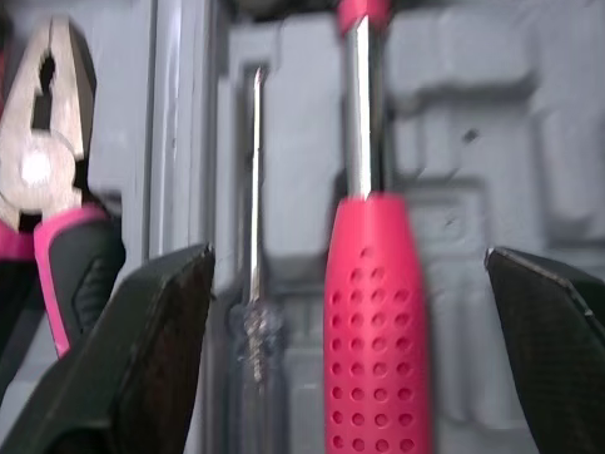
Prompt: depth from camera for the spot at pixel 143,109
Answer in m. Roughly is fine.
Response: 0.13 metres.

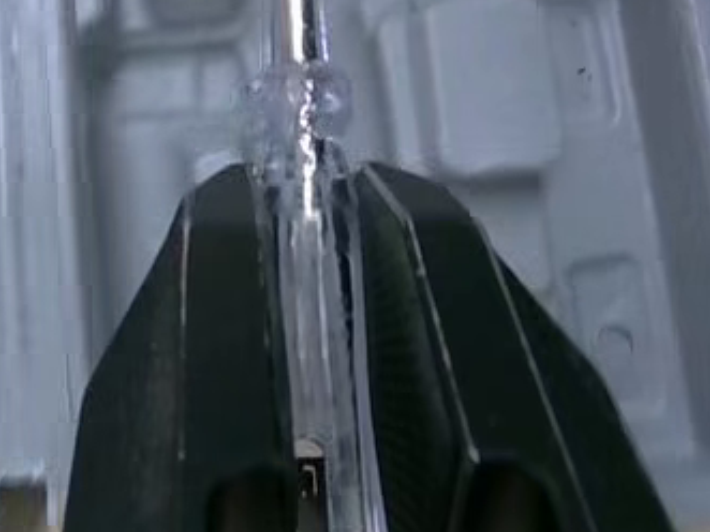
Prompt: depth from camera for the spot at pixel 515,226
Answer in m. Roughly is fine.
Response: 0.15 metres.

